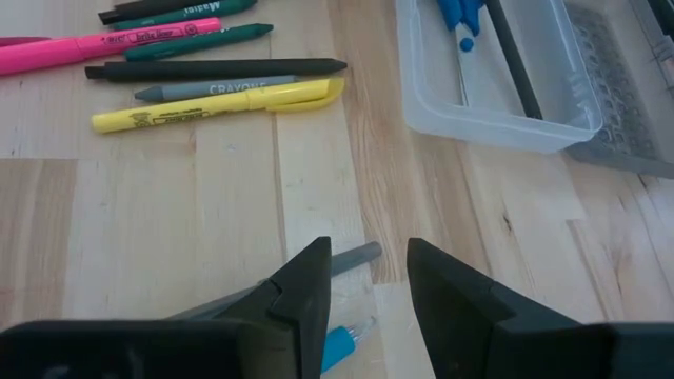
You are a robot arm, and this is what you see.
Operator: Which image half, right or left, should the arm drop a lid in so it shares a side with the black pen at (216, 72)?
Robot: left
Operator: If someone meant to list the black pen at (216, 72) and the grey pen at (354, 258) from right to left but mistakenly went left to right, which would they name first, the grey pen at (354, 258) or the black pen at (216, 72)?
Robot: the black pen
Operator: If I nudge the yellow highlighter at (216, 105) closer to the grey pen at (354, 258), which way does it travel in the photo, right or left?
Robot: right
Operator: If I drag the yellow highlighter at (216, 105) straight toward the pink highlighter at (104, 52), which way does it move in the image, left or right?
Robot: left
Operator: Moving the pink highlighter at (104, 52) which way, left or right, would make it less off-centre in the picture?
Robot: right
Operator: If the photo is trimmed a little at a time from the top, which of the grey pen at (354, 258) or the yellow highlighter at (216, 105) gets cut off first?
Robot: the yellow highlighter
